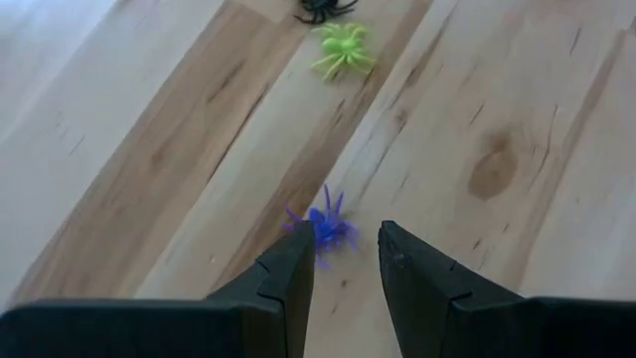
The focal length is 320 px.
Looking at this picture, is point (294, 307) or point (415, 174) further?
point (415, 174)

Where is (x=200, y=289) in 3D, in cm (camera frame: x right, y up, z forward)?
(-5.1, -4.6, 13.7)

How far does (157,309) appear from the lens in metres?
0.03

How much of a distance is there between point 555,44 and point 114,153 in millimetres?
219

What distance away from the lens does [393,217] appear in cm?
14.5

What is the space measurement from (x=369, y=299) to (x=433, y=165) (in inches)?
2.65

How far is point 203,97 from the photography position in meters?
0.15

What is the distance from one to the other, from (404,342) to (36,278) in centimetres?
15.2

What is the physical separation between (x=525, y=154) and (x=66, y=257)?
212 millimetres

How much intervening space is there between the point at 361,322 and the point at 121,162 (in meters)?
0.13

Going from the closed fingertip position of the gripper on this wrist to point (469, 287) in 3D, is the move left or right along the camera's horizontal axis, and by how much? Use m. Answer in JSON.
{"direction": "right", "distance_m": 0.020}

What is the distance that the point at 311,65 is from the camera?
0.15 metres

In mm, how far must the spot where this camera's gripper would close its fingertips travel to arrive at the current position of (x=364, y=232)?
35

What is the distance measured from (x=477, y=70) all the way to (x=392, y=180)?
2.77 inches

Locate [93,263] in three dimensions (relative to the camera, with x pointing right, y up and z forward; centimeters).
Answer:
(-9.7, -3.5, 13.7)

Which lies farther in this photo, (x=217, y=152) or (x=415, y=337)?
(x=217, y=152)

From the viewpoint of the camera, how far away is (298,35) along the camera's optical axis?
0.509 ft

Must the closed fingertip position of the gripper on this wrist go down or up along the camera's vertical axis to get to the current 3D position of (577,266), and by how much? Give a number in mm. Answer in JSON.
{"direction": "down", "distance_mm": 19}

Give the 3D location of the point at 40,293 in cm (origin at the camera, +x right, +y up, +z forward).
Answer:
(-11.8, -4.7, 13.5)

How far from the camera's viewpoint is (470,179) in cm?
14.9

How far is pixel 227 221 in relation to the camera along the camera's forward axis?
0.465ft

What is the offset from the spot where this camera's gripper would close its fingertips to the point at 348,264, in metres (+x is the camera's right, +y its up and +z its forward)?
(0.002, -0.017, 0.032)

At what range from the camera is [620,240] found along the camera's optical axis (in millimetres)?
147

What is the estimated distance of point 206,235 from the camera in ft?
0.46

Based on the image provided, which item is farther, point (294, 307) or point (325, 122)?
point (325, 122)
